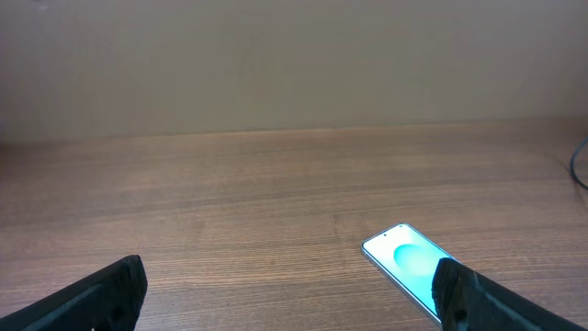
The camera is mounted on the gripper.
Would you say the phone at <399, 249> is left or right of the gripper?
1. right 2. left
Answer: 1
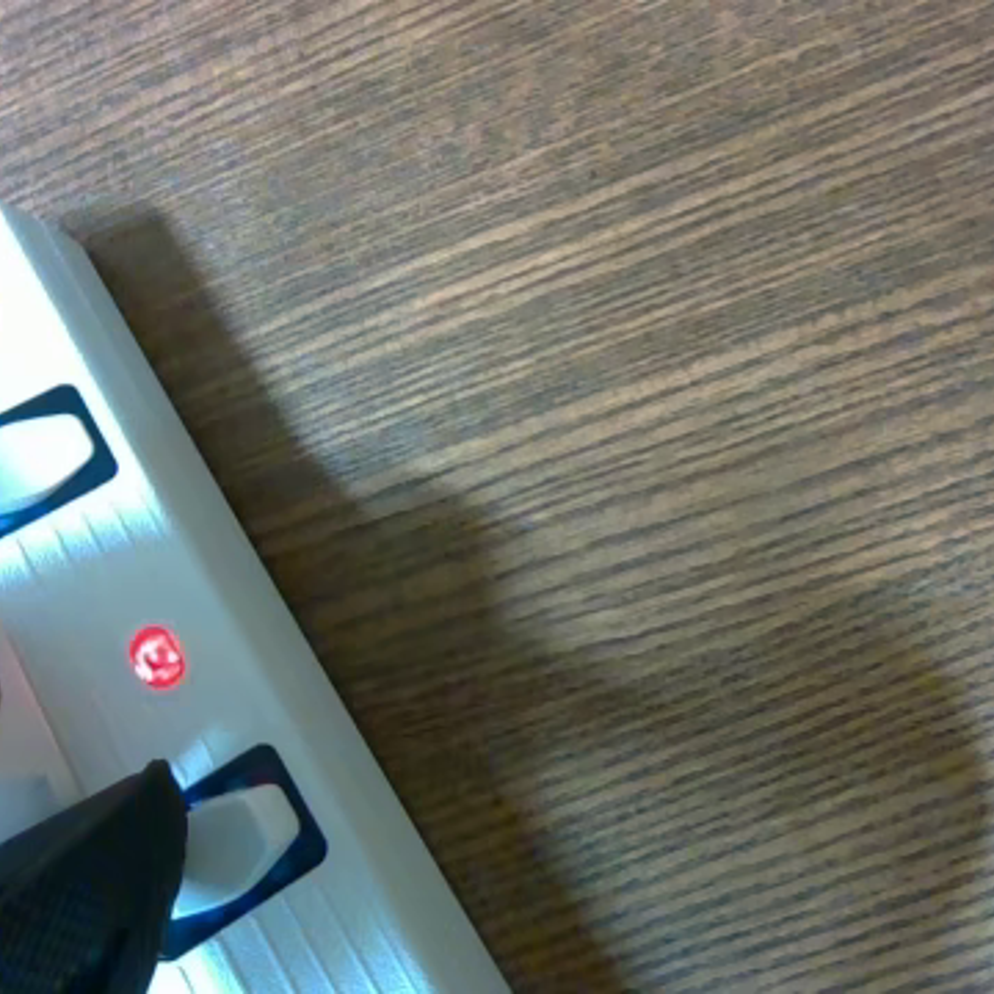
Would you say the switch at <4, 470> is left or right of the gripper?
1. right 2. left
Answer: 2
